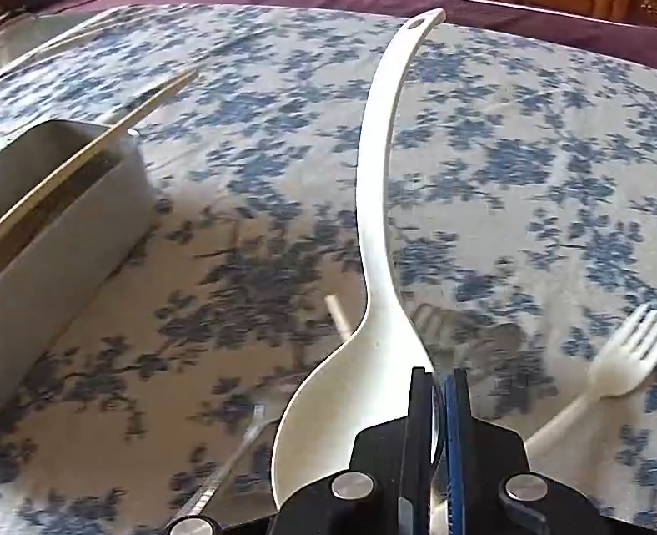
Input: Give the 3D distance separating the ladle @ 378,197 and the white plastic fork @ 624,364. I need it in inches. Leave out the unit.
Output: 6.1
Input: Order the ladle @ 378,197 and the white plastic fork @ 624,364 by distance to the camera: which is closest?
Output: ladle
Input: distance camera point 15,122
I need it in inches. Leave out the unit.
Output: 18.2
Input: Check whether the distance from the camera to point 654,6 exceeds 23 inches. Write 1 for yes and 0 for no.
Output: 1
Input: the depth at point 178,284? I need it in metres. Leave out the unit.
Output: 0.273
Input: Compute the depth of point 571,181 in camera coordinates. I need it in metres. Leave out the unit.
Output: 0.316
